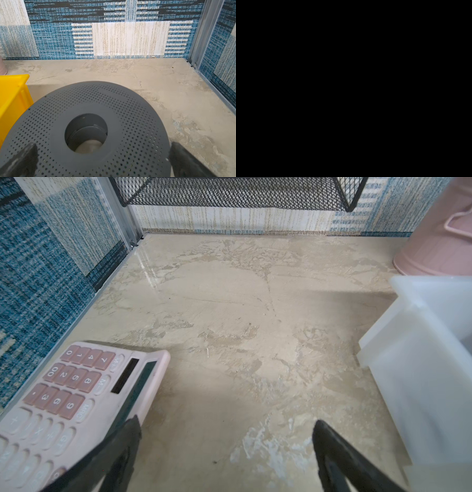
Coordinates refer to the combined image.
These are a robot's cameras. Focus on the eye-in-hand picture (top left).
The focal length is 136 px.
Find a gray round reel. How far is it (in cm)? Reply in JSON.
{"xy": [121, 112], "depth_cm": 20.3}
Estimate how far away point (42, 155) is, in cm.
15.5
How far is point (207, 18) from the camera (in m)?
0.402
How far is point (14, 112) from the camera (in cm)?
22.0
